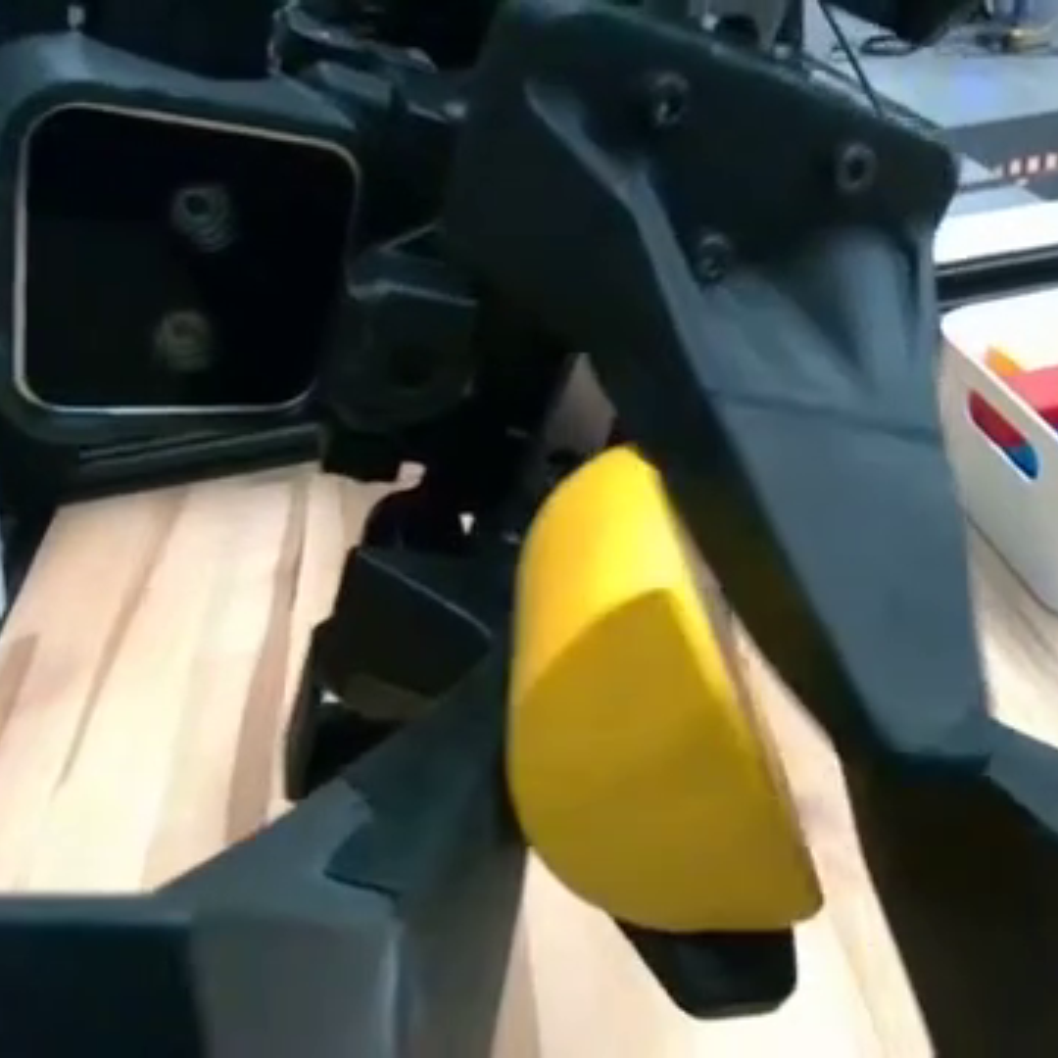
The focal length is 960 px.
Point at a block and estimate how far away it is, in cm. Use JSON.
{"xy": [636, 692], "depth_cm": 7.8}
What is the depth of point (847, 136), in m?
0.109
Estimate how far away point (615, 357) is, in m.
0.100
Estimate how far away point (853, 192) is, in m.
0.113
